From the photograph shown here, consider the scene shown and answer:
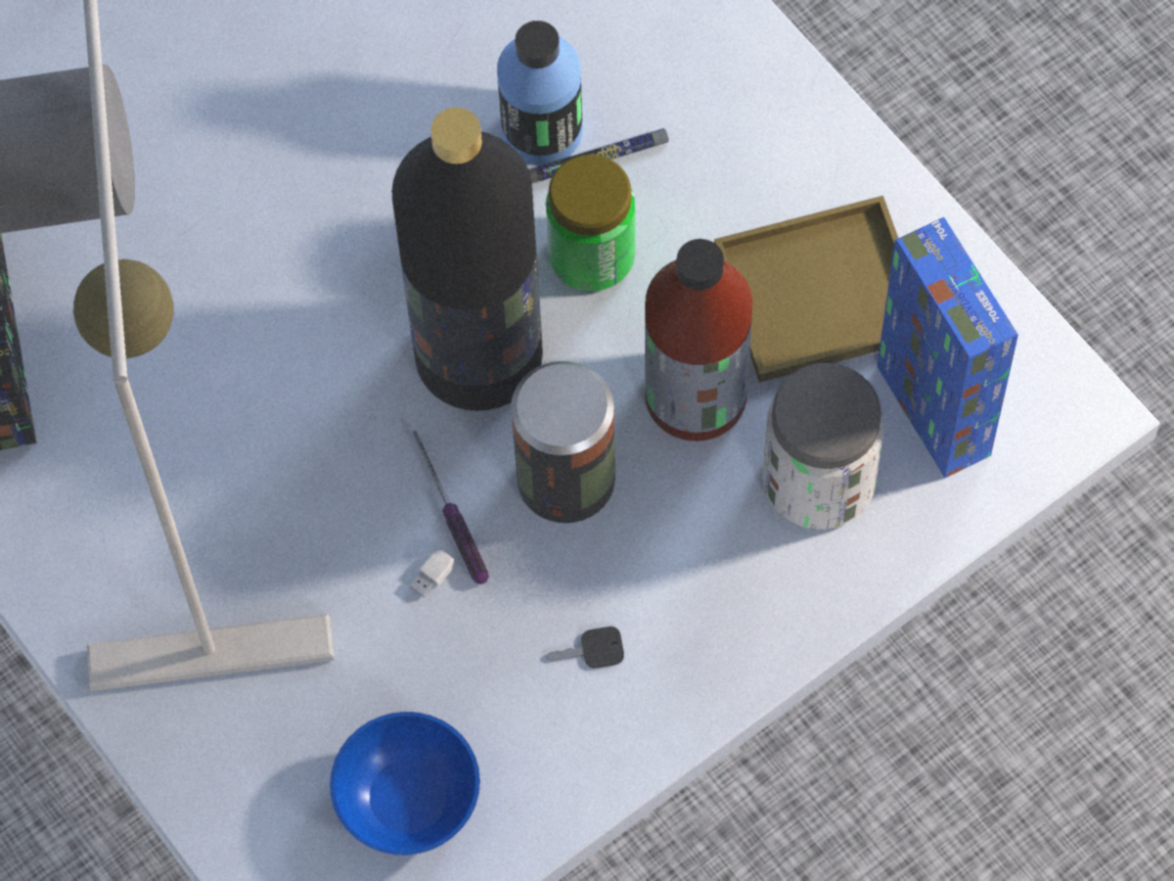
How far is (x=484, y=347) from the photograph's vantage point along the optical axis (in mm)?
2242

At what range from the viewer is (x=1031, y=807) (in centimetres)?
314.1

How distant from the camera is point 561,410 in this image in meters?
2.195

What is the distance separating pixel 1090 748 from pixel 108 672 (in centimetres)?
121.0

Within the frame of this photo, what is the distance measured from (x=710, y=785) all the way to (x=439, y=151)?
47.67 inches

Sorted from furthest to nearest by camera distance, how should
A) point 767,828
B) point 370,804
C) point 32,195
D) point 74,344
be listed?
1. point 767,828
2. point 74,344
3. point 370,804
4. point 32,195

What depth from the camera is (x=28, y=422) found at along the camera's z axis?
229.6 centimetres

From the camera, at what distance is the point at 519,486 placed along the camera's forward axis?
228.4 cm

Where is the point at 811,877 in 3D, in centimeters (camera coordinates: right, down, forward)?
(20.4, 39.7, 311.7)

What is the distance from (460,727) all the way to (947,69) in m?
1.417

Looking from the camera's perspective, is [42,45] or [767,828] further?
[767,828]

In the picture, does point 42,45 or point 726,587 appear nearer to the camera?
point 726,587

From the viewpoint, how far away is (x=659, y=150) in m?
2.410

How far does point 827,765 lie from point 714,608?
3.023ft

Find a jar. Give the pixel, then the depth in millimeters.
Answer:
(823, 445), 2193 millimeters

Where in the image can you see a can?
(564, 441)

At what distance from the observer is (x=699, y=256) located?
2150 millimetres

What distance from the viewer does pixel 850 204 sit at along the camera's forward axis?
2.376 m

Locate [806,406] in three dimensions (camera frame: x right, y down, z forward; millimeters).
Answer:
(141, -22, 2204)
